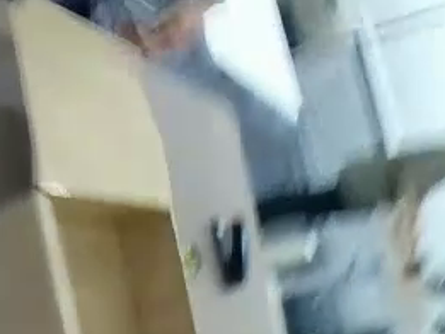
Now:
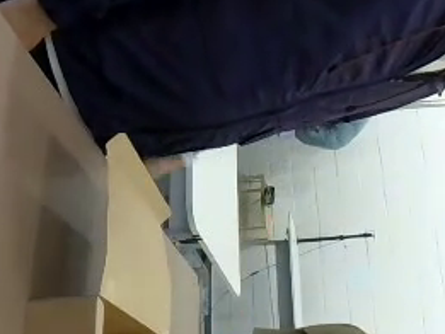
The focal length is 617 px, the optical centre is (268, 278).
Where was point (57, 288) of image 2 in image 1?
[19, 190]
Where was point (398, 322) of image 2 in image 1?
out of view
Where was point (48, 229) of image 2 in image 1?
out of view
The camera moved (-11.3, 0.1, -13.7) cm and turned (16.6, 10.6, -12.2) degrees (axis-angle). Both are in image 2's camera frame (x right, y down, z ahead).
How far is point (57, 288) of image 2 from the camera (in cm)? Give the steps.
Match in image 1: (19, 190)
Lens distortion: too large to triangulate
Estimated depth ≈ 69.7 cm
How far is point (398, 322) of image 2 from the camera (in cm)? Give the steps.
Match in image 1: out of view, so can't triangulate
Estimated depth ≈ 429.6 cm
